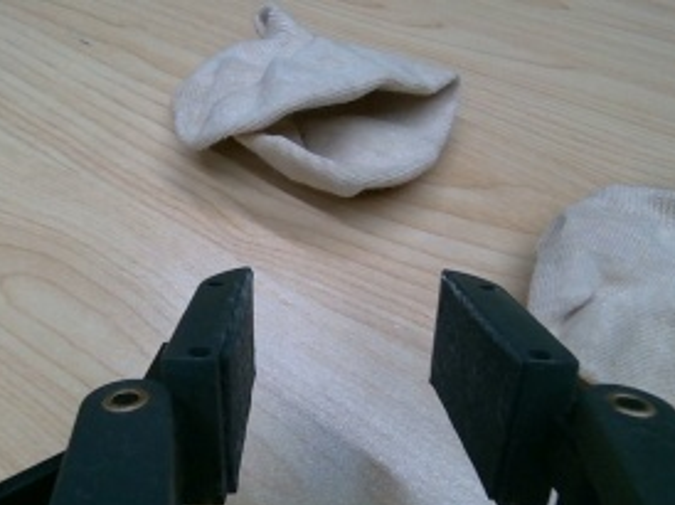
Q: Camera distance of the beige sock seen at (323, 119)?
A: Estimated at 18.9 cm.
